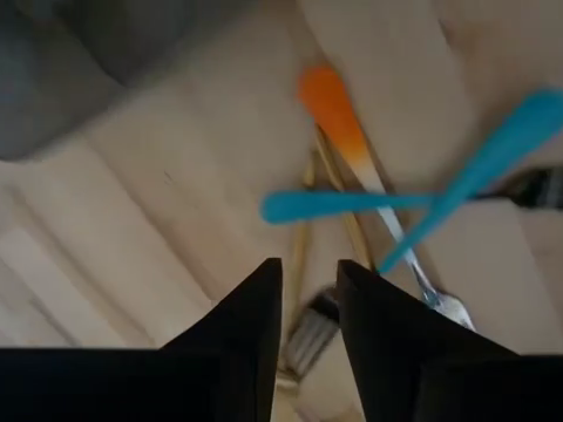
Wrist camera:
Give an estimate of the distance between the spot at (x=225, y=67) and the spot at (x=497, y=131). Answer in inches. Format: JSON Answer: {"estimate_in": 4.9}
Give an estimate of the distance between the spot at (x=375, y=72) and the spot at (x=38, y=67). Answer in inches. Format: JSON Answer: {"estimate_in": 5.8}
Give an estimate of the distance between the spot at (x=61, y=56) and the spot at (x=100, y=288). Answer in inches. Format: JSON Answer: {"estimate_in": 5.8}
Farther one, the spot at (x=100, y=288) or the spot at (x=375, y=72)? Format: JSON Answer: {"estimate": "spot at (x=100, y=288)"}
